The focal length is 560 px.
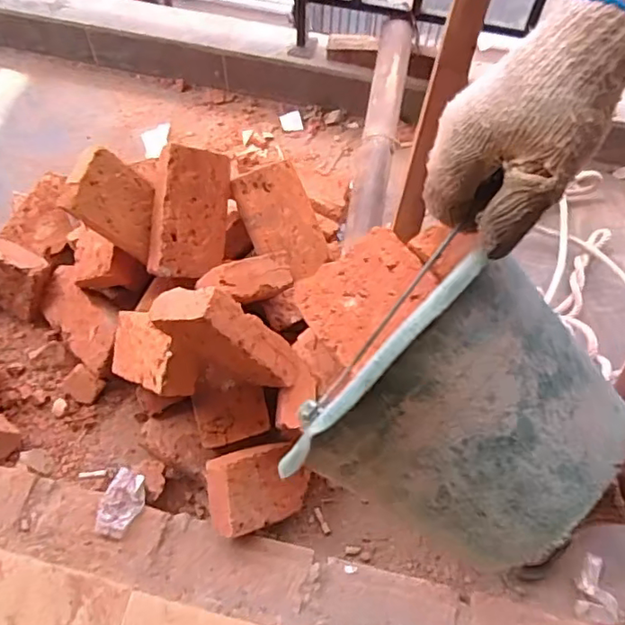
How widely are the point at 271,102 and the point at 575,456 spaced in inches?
44.72

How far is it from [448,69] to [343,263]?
0.330 m

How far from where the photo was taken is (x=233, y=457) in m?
0.809

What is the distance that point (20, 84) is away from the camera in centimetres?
126.0

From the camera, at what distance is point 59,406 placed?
3.048ft

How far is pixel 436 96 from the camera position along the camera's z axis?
0.658 metres

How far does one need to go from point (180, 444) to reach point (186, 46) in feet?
2.886

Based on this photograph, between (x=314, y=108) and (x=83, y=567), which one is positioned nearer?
(x=83, y=567)

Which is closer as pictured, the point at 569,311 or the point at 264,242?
the point at 264,242

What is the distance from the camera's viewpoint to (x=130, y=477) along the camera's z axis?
837 millimetres

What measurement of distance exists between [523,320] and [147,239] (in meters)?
0.646

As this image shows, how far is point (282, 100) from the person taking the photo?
4.253 ft

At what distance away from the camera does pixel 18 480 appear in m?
0.833

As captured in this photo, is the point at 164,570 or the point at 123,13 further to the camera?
the point at 123,13

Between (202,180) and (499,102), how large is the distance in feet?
2.025

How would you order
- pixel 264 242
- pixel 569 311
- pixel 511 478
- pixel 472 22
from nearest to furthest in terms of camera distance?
pixel 511 478
pixel 472 22
pixel 264 242
pixel 569 311

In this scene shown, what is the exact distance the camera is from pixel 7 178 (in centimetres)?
114.0

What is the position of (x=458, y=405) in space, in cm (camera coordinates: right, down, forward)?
(9.1, 5.7, 35.4)

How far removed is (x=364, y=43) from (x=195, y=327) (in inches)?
33.71

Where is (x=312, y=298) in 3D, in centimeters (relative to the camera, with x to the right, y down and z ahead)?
(0.0, -1.2, 44.7)

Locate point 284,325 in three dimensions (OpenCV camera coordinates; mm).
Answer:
(-42, 17, 843)

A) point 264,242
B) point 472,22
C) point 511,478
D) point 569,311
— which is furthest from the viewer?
point 569,311

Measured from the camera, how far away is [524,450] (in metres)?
0.358
